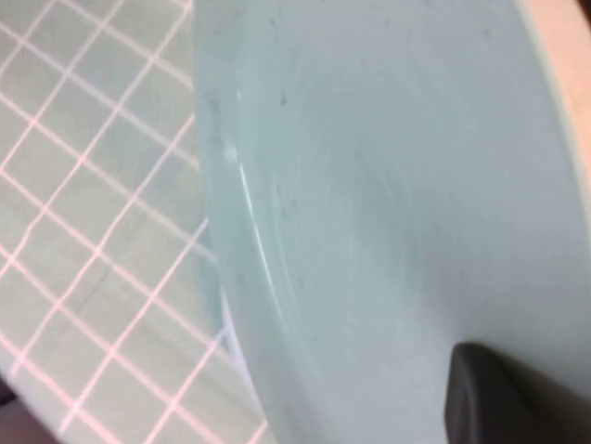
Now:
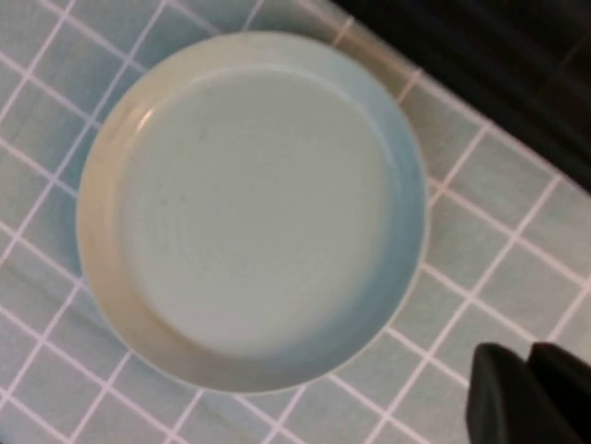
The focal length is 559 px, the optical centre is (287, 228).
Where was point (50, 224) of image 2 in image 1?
[185, 285]
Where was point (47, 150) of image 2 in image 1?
[186, 212]
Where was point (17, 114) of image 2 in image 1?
[160, 179]
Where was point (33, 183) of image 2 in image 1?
[171, 245]
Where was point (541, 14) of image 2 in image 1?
out of view
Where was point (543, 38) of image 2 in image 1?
out of view
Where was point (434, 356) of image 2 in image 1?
out of view
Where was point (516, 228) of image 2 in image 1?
out of view
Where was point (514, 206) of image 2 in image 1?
out of view
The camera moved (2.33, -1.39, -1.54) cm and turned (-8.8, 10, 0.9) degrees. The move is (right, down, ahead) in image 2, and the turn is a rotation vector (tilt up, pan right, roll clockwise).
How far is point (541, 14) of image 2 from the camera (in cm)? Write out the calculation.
Match in image 1: out of view, so can't triangulate
Depth by eye ~ 31.5 cm
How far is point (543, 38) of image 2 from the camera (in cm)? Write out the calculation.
Match in image 1: out of view, so can't triangulate
Depth by eye ~ 31.5 cm
